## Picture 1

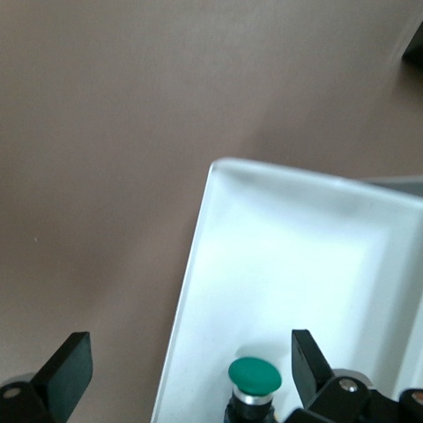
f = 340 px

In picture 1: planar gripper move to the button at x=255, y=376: right by 1.6 inches; down by 2.5 inches
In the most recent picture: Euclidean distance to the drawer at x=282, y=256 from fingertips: 4.6 inches
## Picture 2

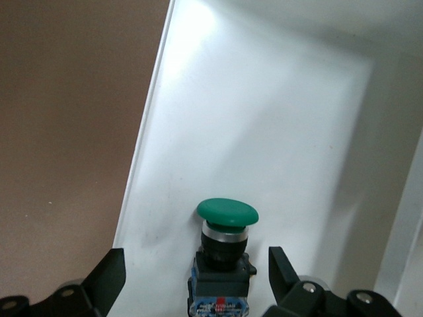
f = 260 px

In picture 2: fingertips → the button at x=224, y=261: 0.8 inches
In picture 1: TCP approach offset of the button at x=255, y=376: 2.6 inches
